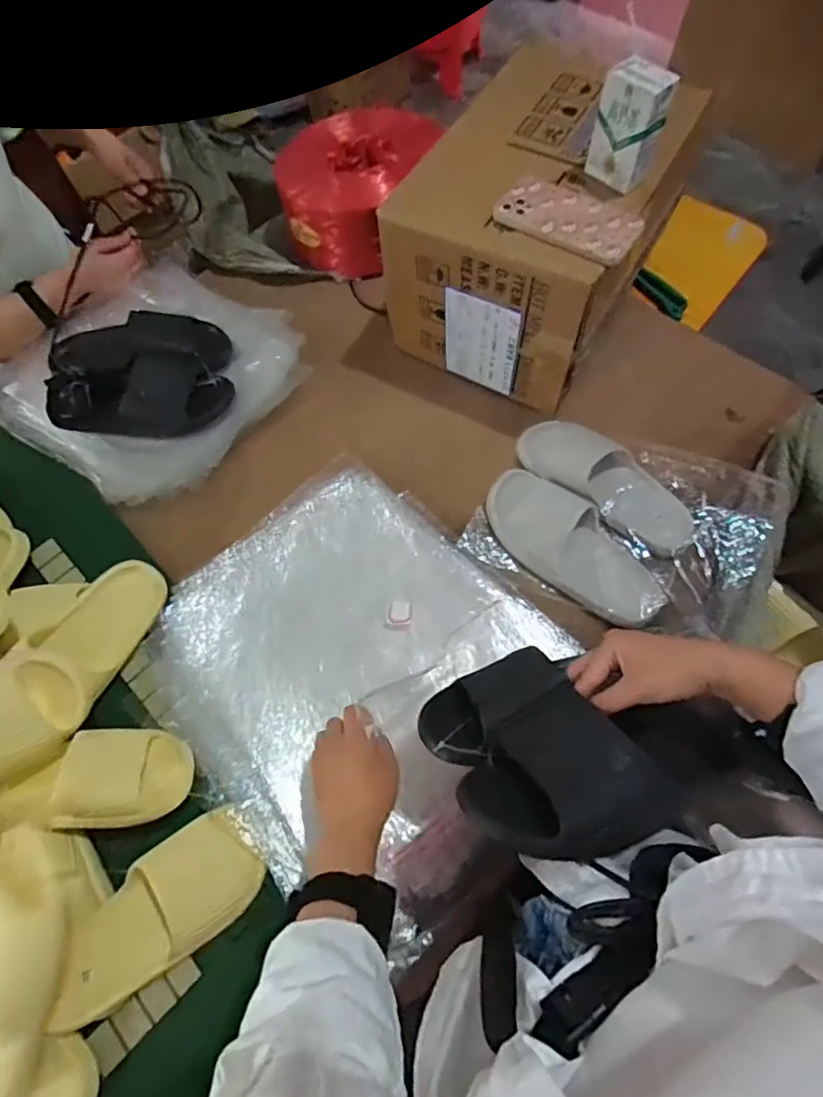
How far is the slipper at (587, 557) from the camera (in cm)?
71.0
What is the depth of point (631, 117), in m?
0.585
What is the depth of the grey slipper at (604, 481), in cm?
74.3
